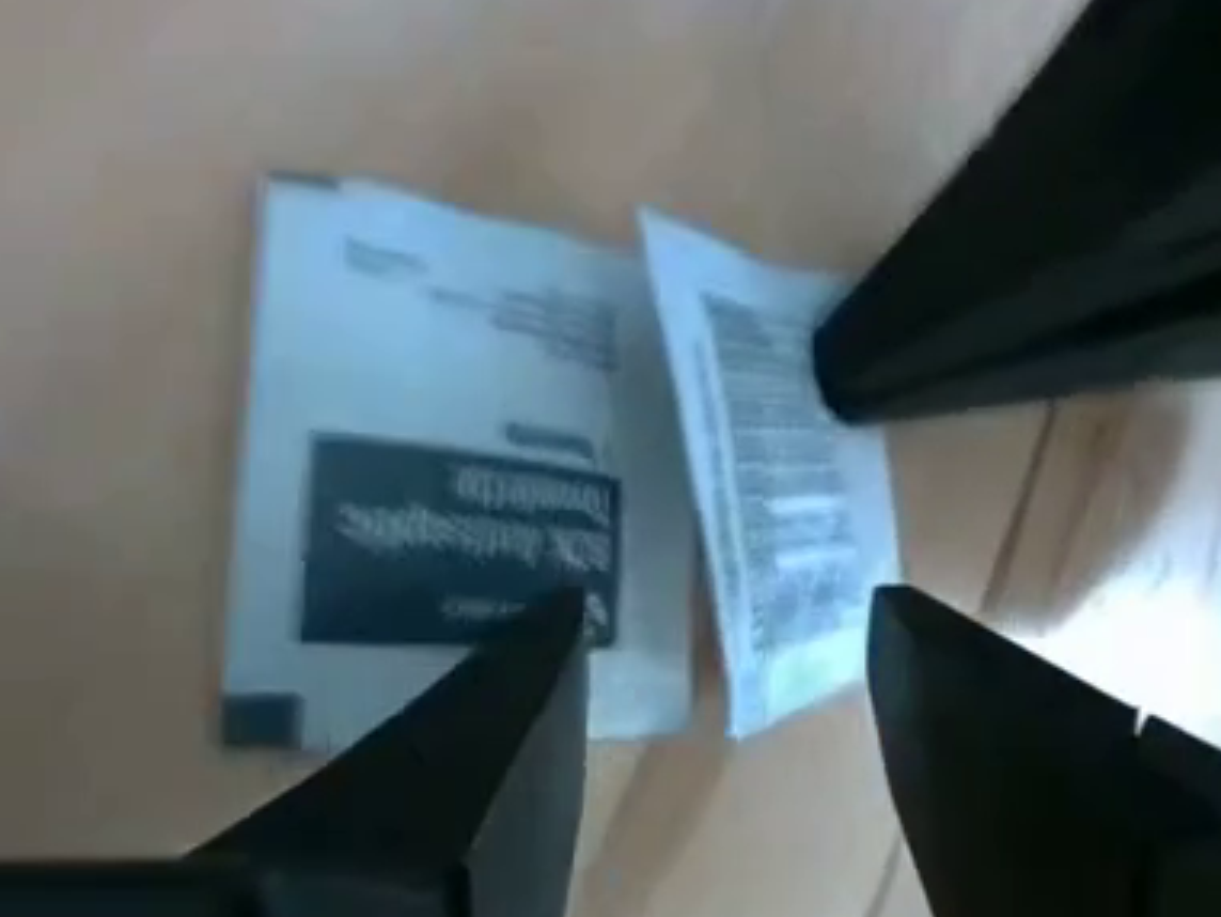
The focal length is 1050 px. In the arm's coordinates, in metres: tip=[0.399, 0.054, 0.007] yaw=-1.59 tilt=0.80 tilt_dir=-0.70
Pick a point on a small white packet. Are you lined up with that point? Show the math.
Small white packet: pixel (783, 469)
Spot straight below the gripper: (708, 651)
Offset right in the image ≈ 0.013 m
Offset up in the image ≈ 0.023 m
Image right, in the arm's axes = (cos(yaw), sin(yaw)) = (cos(-1.59), sin(-1.59)) = (-0.019, -1.000)
Image up, in the arm's axes = (-sin(yaw), cos(yaw)) = (1.000, -0.019)
Move = offset right * image right + offset up * image up = 0.013 * (-0.019, -1.000) + 0.023 * (1.000, -0.019) = (0.023, -0.013) m
New position = tip + move = (0.399, 0.054) + (0.023, -0.013) = (0.422, 0.041) m
Distance to move = sqrt(0.023^2 + (-0.013)^2) = 0.026 m
Lined up (within 0.02 m)? 0.026 >= 0.02, so no
